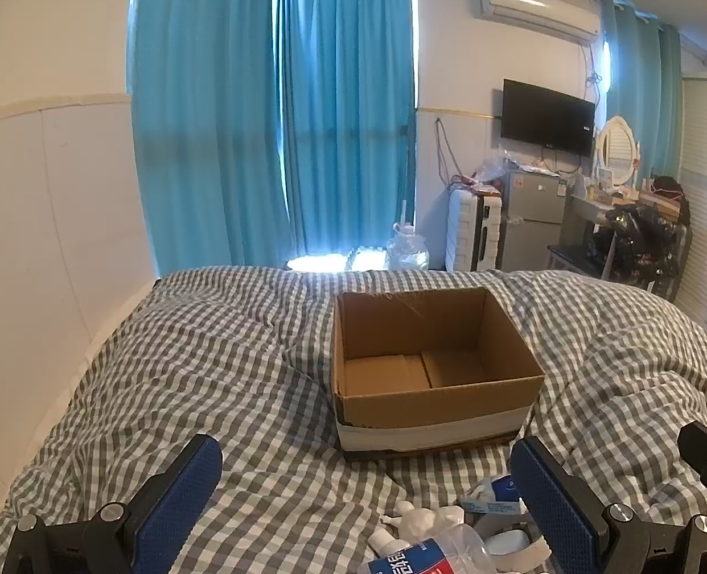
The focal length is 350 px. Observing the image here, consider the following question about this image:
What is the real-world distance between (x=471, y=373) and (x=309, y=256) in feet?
7.484

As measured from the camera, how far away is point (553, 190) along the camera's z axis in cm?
192.0

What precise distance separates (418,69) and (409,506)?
2539 millimetres

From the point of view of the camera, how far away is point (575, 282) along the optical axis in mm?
594

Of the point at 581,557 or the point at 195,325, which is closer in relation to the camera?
the point at 581,557

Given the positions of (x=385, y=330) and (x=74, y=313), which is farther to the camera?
(x=74, y=313)

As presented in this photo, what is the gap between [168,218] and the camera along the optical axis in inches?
44.42

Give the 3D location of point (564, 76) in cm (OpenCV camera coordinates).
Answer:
(149.8, -162.6, 188.6)

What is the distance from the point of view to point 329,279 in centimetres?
73.5

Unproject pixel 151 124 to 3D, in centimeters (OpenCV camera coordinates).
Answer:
(-66.4, -56.3, 93.5)

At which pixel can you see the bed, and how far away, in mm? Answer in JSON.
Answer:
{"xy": [242, 380], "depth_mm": 434}

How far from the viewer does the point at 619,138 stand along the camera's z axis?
6.216 ft

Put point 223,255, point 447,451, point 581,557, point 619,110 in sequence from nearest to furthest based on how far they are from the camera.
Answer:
point 581,557 < point 447,451 < point 223,255 < point 619,110

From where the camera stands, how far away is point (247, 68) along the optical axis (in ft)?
5.454

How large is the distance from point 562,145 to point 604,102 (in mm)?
596

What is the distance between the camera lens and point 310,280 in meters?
0.757

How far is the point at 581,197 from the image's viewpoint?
2035mm

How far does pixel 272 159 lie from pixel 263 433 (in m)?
2.181
